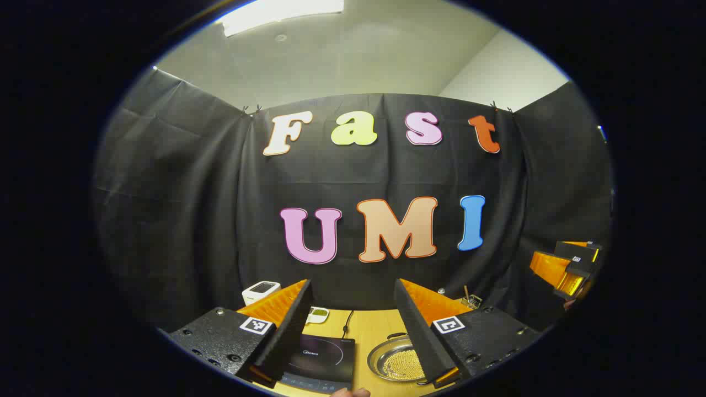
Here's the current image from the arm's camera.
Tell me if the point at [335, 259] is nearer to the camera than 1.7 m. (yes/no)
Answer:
Yes.
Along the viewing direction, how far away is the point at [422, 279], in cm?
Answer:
70.5 cm.
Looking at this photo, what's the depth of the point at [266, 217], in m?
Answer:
0.832 m.
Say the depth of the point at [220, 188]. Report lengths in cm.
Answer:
76.2 cm.
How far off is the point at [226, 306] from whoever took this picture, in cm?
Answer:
58.8 cm.
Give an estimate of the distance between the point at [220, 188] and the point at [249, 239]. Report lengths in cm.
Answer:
35.6 cm.
